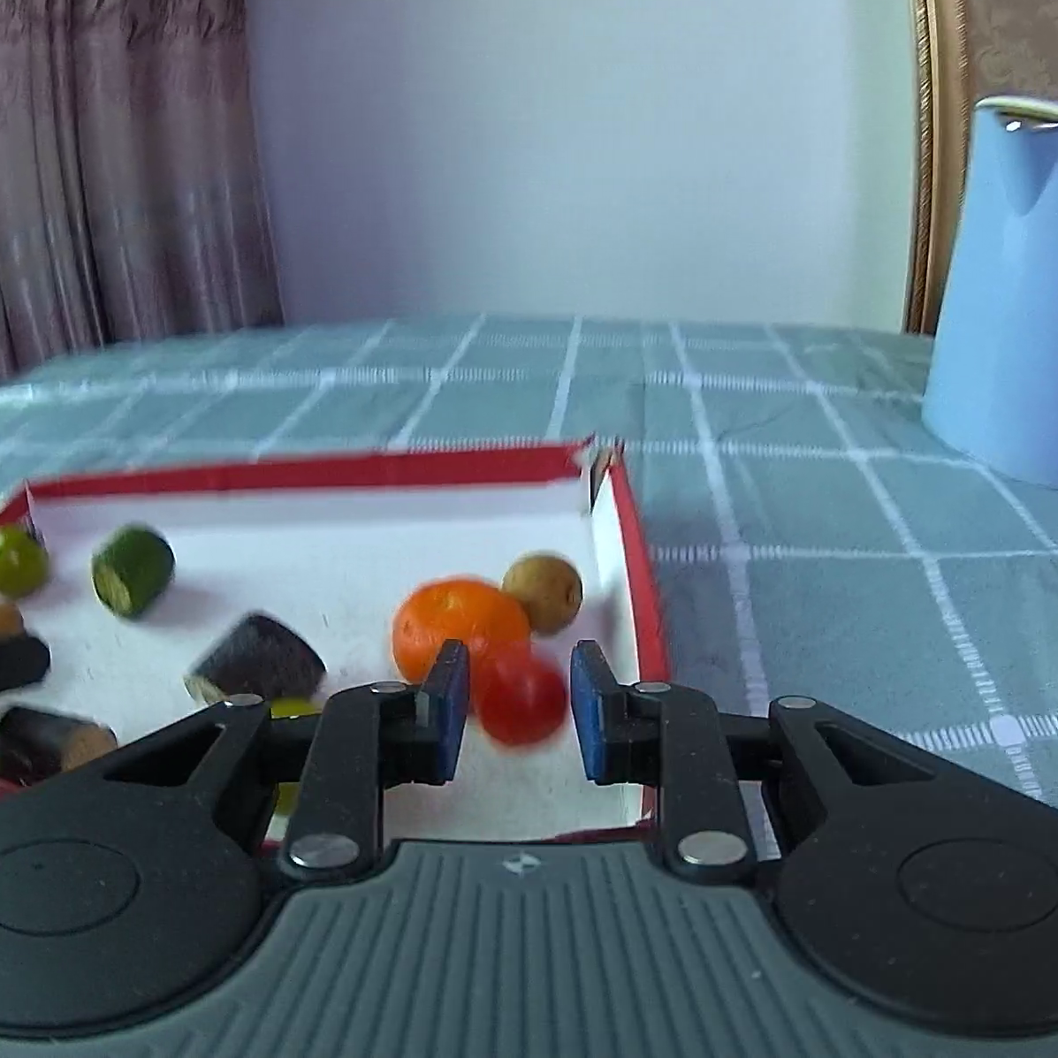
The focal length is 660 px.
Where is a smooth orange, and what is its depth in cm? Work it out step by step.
Position in the image: (465, 609)
Endpoints: (392, 640), (523, 609)
Size in pixels = √((523 - 392)² + (640 - 609)²) = 135 px
True size ≈ 4.3 cm
Distance from the camera = focal length · true size / size in pixels = 660 · 4.3 / 135 = 21.0 cm
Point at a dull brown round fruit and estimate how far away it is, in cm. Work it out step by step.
Position in the image: (544, 581)
Endpoints: (522, 557), (571, 622)
Size in pixels = √((571 - 522)² + (622 - 557)²) = 81 px
True size ≈ 2.9 cm
Distance from the camera = focal length · true size / size in pixels = 660 · 2.9 / 81 = 23.6 cm
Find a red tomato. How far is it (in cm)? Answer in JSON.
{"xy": [519, 688], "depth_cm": 13.2}
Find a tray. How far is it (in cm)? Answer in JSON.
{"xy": [323, 544], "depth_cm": 29.0}
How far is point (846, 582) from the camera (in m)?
0.25
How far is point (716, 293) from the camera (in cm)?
100.3
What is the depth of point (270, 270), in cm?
130.1
